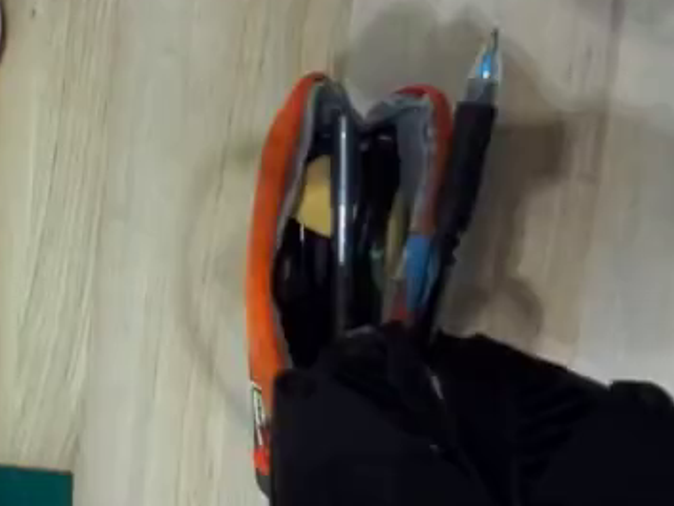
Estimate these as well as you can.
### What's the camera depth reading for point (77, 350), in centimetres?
40.6 cm

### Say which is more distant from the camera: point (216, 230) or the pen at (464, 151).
point (216, 230)

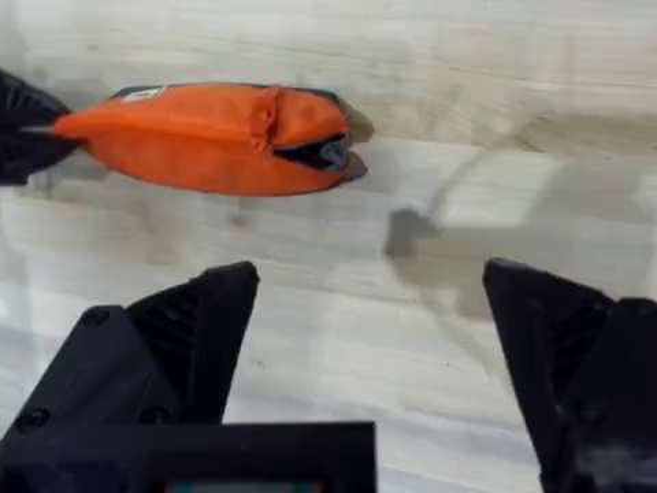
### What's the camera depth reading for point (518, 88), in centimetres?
36.4 cm

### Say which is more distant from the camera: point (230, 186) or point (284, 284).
point (284, 284)

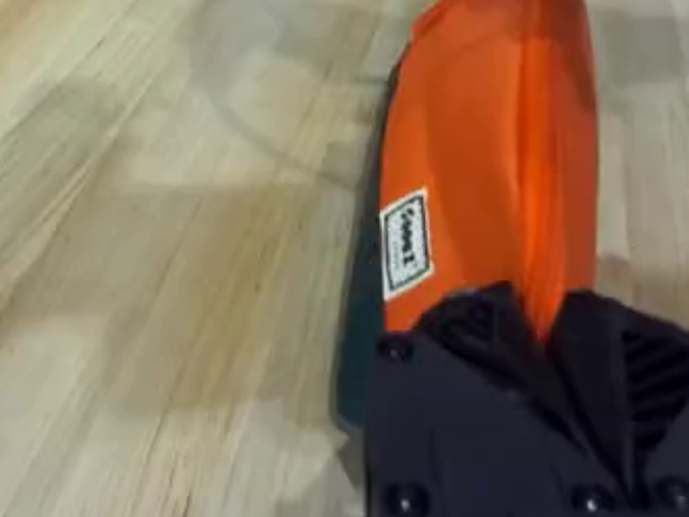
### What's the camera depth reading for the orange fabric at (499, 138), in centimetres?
23.0 cm

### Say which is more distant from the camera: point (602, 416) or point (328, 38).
point (328, 38)

